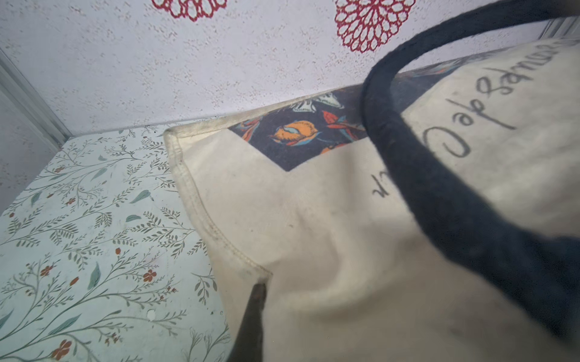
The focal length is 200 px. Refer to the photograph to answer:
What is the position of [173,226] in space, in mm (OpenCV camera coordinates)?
(-146, 63, 291)

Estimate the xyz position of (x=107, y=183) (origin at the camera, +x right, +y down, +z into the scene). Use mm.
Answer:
(-296, 7, 358)

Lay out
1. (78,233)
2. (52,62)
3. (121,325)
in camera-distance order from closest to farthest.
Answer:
(121,325)
(78,233)
(52,62)

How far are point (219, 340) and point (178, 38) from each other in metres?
0.482

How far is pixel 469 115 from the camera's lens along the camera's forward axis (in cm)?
10.0

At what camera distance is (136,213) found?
0.309 metres

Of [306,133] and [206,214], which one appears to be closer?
[206,214]

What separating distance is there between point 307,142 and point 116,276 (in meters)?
0.280

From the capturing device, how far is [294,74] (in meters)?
0.477

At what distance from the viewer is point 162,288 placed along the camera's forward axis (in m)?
0.235

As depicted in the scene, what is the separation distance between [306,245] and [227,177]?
59 mm

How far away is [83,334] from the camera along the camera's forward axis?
0.689ft

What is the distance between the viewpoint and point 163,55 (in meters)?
0.422

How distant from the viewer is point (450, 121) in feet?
0.329

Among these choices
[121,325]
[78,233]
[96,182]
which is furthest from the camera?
[96,182]

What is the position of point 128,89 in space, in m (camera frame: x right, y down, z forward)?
(-0.332, -0.189, 0.459)

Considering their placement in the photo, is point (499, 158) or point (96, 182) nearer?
point (499, 158)

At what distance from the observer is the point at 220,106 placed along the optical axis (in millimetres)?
506

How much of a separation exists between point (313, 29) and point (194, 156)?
41.6 centimetres

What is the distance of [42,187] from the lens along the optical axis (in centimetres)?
36.3

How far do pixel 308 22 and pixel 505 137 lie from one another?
0.429 meters
